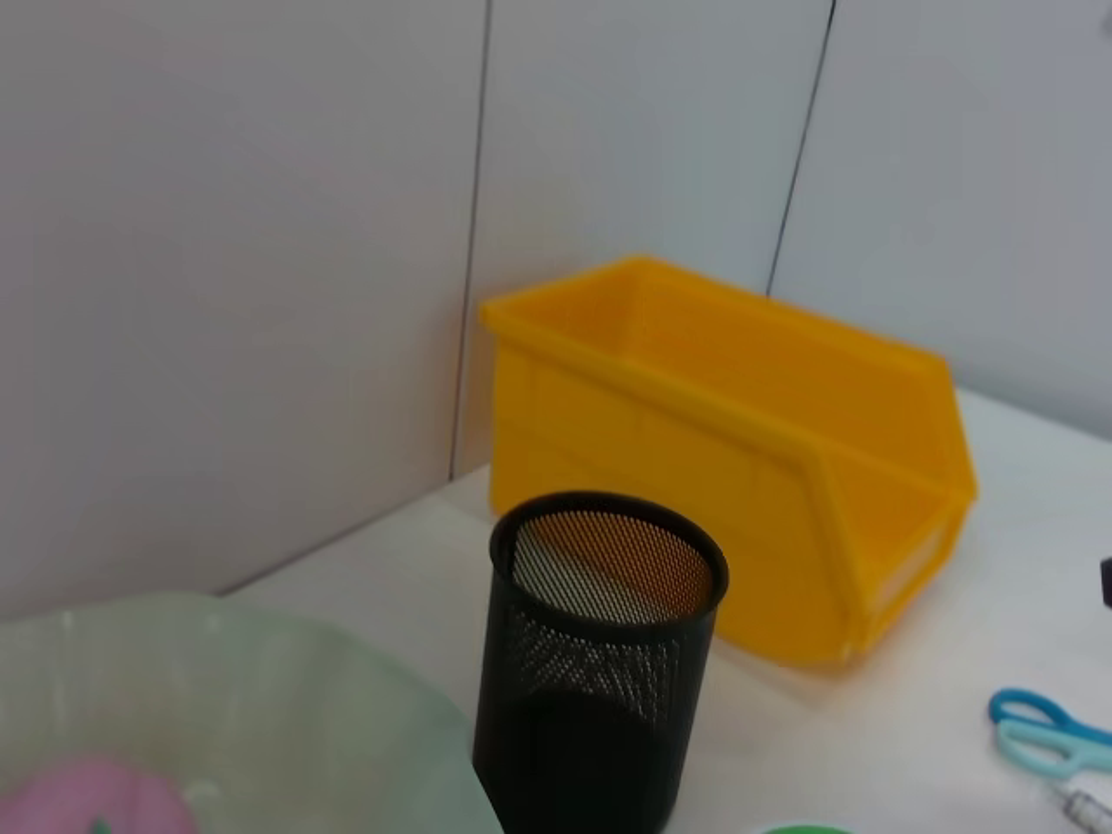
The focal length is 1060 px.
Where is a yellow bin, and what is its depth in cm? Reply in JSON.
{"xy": [827, 520], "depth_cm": 42.4}
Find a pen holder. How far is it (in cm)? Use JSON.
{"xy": [608, 586], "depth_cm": 40.7}
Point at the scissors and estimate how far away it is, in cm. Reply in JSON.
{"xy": [1025, 739], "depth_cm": 45.5}
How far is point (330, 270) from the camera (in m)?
0.454
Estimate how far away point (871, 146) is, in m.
0.803
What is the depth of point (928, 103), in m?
0.771
